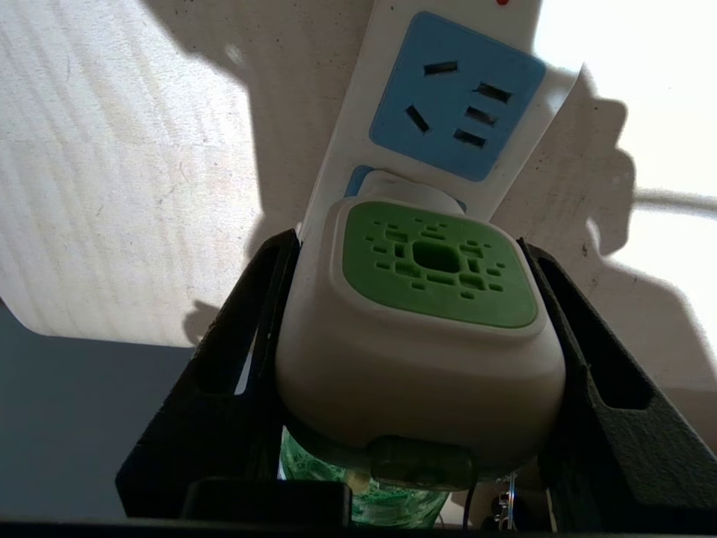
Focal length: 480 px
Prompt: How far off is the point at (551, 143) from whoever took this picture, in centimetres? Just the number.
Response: 15.1

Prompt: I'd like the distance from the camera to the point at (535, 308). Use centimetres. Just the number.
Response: 8.3

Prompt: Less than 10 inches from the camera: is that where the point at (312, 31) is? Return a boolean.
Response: True

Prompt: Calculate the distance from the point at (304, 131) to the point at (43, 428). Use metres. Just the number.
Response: 1.127

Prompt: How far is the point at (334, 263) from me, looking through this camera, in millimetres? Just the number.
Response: 83

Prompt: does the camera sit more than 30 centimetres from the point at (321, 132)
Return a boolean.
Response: False

